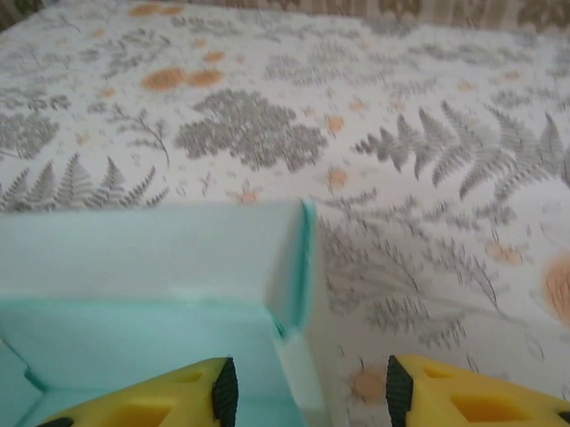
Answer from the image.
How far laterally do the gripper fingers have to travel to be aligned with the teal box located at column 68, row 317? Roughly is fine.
0.09 meters to the left

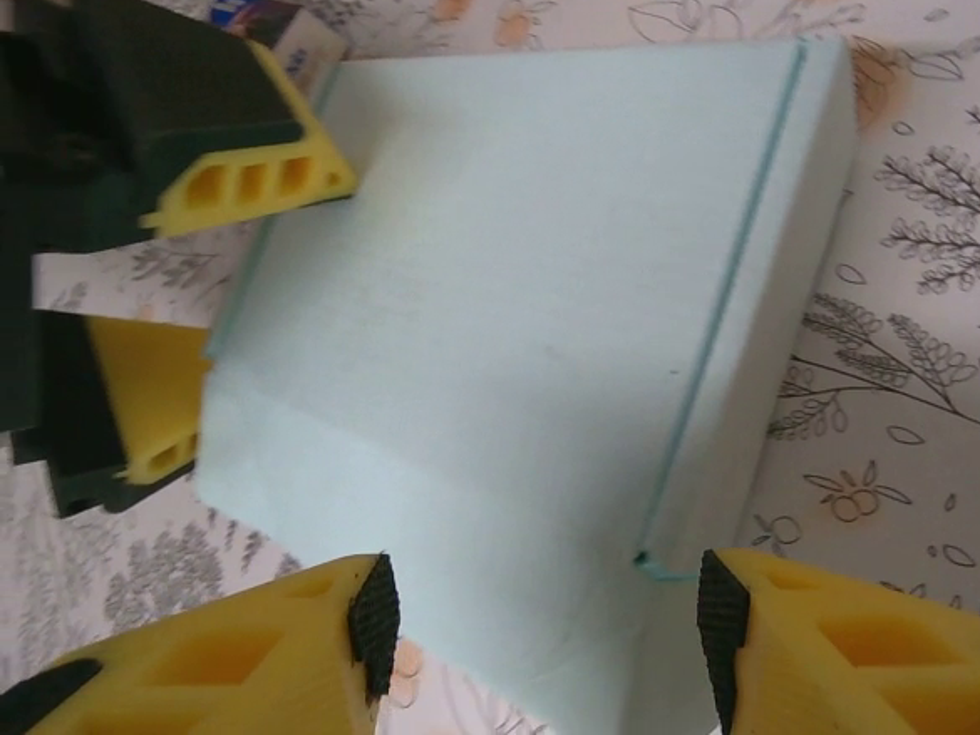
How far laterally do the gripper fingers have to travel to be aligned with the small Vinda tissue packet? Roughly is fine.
0.10 meters to the left

